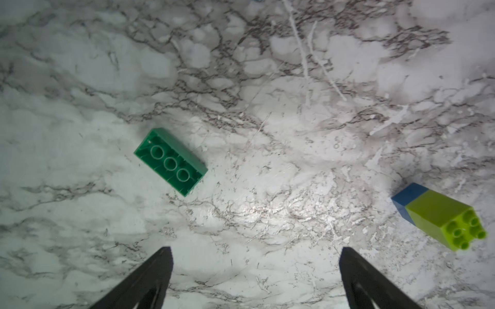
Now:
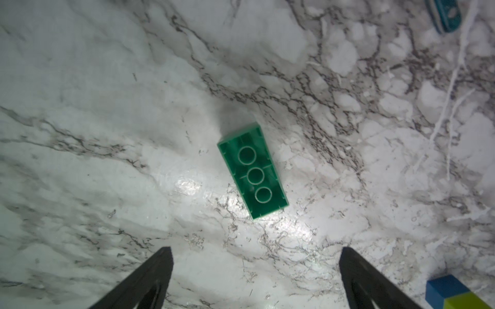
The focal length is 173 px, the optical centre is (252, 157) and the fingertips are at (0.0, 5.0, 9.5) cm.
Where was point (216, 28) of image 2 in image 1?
[112, 82]
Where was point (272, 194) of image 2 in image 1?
[189, 171]
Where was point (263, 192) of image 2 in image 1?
[184, 173]
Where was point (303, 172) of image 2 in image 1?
[218, 148]
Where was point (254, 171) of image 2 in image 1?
[168, 160]
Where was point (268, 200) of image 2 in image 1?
[188, 177]
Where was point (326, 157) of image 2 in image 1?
[229, 129]
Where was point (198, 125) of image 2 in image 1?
[130, 147]
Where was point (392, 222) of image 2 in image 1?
[317, 157]
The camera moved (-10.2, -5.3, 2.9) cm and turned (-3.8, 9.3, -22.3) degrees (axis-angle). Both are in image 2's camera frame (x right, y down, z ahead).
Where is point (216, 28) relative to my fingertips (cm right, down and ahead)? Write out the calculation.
Match in image 1: (112, 82)
Lens distortion: small
Without the rotation = (112, 82) rotated by (3.8, -9.3, 22.3) degrees = (103, -9)
Shift in x = 103 − 216 = -113 px
Pixels from centre = 103 − 252 = -149 px
Depth = (focal length × move right − pixels from centre × move ahead) ÷ shift = (173 × (-10.2) − (-149) × 2.9) ÷ (-113) = (-1764.6 − (-432.1)) ÷ (-113) = -1332.5 ÷ (-113) = 11.8 cm
Right of the camera ≈ -2.5 cm
Down from the camera ≈ -8.3 cm
From the fingertips = (right, down, depth) − fingertips = (-2.5, -8.3, 11.8) − (0.0, 5.0, 9.5) = (-2.5, -13.3, 2.3) cm
If I closed now, would that point be between the fingertips? no
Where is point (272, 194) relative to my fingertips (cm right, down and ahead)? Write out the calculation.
Match in image 1: (189, 171)
Lens distortion: small
Without the rotation = (189, 171) rotated by (3.8, -9.3, 22.3) degrees = (157, 128)
Shift in x = 157 − 272 = -115 px
Pixels from centre = 157 − 252 = -95 px
Depth = (focal length × move right − pixels from centre × move ahead) ÷ shift = (173 × (-10.2) − (-95) × 2.9) ÷ (-115) = (-1764.6 − (-275.5)) ÷ (-115) = -1489.1 ÷ (-115) = 12.9 cm
Right of the camera ≈ 1.5 cm
Down from the camera ≈ 2.5 cm
From the fingertips = (right, down, depth) − fingertips = (1.5, 2.5, 12.9) − (0.0, 5.0, 9.5) = (1.5, -2.5, 3.4) cm
If I closed now, would that point be between the fingertips? no
